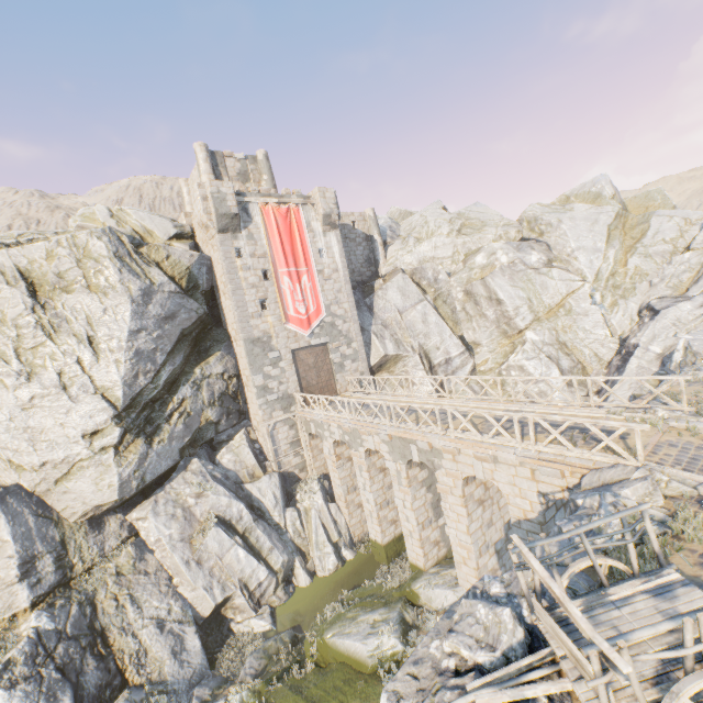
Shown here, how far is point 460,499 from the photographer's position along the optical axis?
13.5 m

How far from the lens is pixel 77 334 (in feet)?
56.5

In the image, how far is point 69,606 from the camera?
14344 millimetres

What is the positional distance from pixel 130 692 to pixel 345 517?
11.7 meters

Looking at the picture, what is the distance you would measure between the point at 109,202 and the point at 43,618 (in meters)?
88.3

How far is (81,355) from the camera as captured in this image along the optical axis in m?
17.0

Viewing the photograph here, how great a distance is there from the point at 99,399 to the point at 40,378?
2.88 m

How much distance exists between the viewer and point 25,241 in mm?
20234

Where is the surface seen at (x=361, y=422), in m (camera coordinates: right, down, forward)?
(0.51, 3.48, 17.25)

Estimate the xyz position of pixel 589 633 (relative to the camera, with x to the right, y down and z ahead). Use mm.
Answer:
(2301, 2726, 3400)

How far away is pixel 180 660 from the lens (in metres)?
14.9

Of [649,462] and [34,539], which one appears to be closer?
[649,462]

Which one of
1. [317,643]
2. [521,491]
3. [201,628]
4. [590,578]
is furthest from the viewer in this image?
[201,628]

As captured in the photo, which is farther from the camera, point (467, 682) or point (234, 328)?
point (234, 328)

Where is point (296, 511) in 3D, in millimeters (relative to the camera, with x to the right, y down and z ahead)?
(-3292, 9484, 20859)

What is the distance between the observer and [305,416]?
21922 millimetres

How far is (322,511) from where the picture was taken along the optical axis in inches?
830

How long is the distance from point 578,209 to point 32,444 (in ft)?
126

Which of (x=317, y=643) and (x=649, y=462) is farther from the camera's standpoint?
(x=317, y=643)

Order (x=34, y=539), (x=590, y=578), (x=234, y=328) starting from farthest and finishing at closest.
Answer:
(x=234, y=328), (x=34, y=539), (x=590, y=578)

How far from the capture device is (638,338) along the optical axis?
22172mm

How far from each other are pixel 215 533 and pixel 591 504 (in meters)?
16.7

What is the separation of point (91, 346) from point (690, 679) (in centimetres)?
2138
